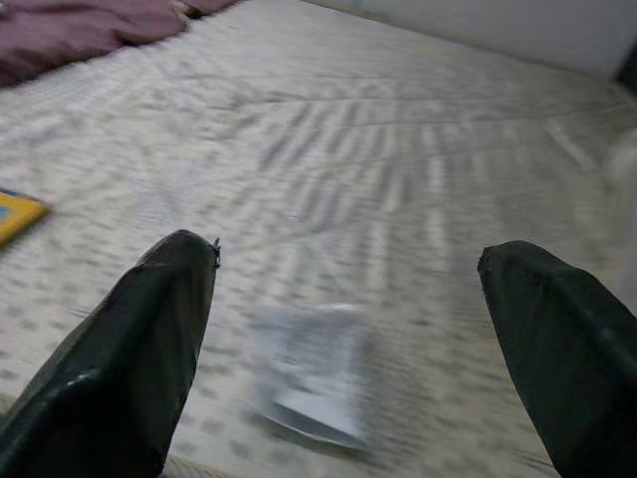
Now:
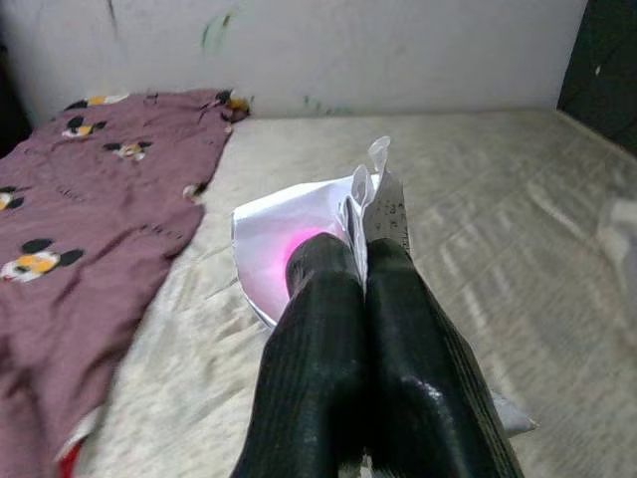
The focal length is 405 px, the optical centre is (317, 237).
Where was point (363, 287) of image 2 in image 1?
on the gripper
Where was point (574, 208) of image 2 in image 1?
[591, 148]
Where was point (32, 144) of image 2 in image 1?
out of view
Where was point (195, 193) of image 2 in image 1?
[185, 14]
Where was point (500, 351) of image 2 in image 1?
[445, 209]
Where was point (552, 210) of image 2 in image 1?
[566, 141]
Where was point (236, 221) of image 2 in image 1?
moved
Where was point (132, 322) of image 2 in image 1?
[44, 61]
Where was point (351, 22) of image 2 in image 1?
out of view
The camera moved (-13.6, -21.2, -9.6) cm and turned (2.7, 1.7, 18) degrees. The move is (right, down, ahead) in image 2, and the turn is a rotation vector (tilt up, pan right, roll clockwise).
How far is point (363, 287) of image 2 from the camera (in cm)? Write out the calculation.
In image 1: it moves with the camera, so can't triangulate
Depth by eye ≈ 7.8 cm
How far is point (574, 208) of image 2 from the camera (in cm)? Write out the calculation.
In image 1: (591, 148)
Lens distortion: small
Without the rotation = (591, 148) rotated by (-2.7, -1.7, -18) degrees = (534, 93)
Shift in y = 93 − 208 = -115 px
Pixels from centre = 93 − 237 = -144 px
Depth = (focal length × move down − pixels from centre × move ahead) ÷ shift = (405 × (-21.2) − (-144) × (-9.6)) ÷ (-115) = (-8586 − 1382.4) ÷ (-115) = -9968.4 ÷ (-115) = 86.7 cm
